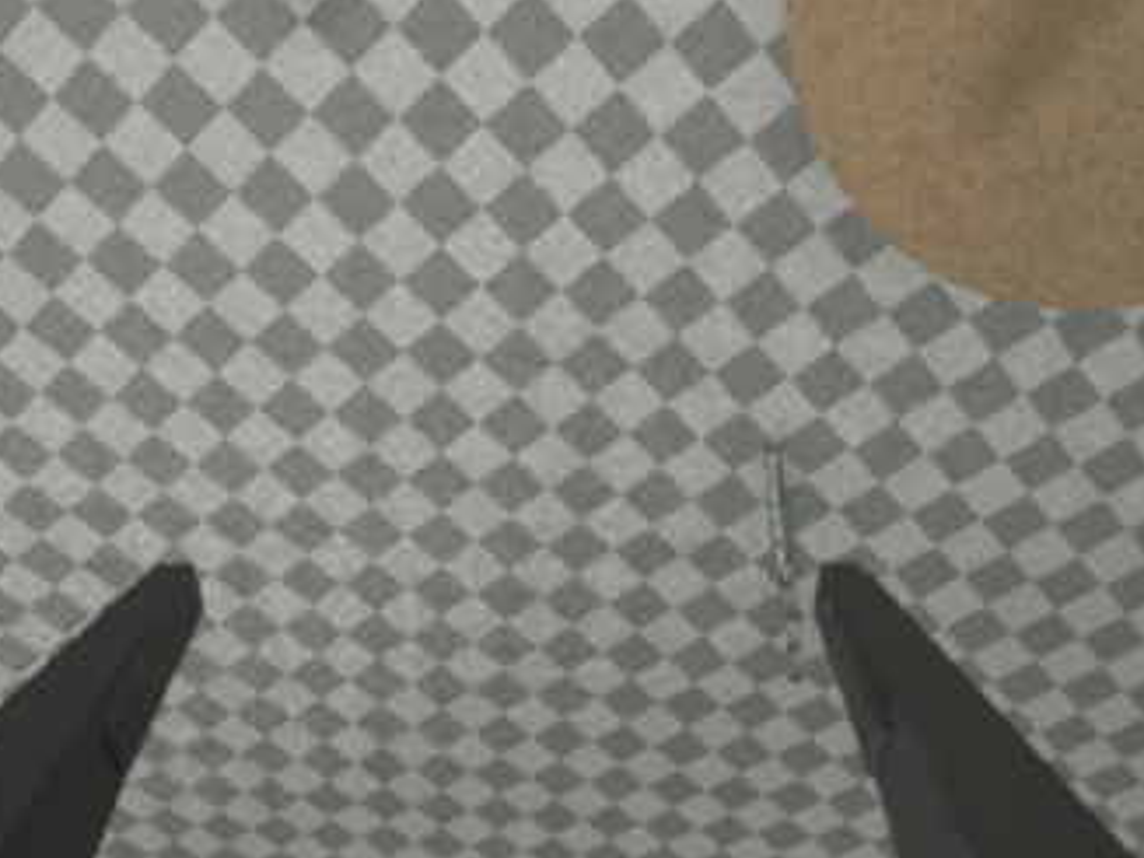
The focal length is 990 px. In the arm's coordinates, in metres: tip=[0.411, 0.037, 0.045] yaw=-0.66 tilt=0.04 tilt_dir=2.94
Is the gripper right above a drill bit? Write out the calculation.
Drill bit: pixel (781, 555)
Where the gripper would land: (523, 439)
Error right in the picture ≈ 0.047 m
Error up in the picture ≈ -0.022 m
Picture right, in the arm's axes = (cos(yaw), sin(yaw)) = (cos(-0.66), sin(-0.66)) = (0.790, -0.613)
Picture up, in the arm's axes = (-sin(yaw), cos(yaw)) = (0.613, 0.790)
Move = error right * picture right + error up * picture up = 0.047 * (0.790, -0.613) + (-0.022) * (0.613, 0.790) = (0.024, -0.046) m
Goal = tip + move = (0.411, 0.037) + (0.024, -0.046) = (0.435, -0.009) m
Length of the move = sqrt(0.024^2 + (-0.046)^2) = 0.052 m
Lined up (within 0.02 m)? 0.052 >= 0.02, so no
